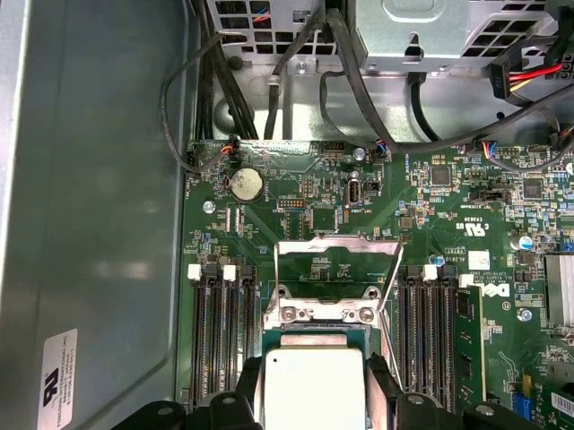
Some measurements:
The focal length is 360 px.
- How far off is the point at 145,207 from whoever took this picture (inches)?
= 6.9
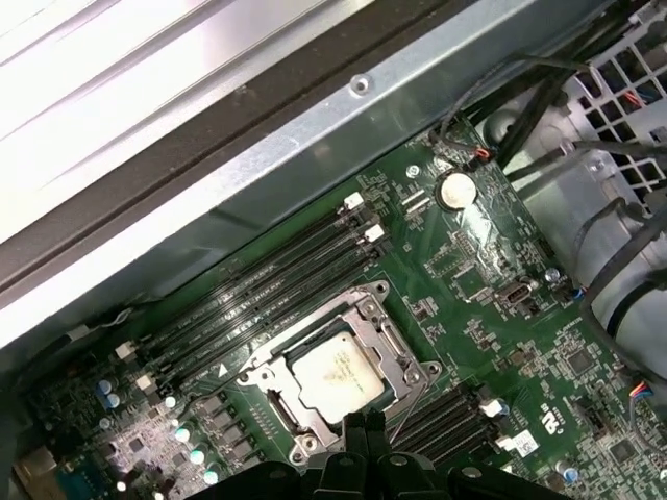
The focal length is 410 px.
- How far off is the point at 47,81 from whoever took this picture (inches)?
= 9.7
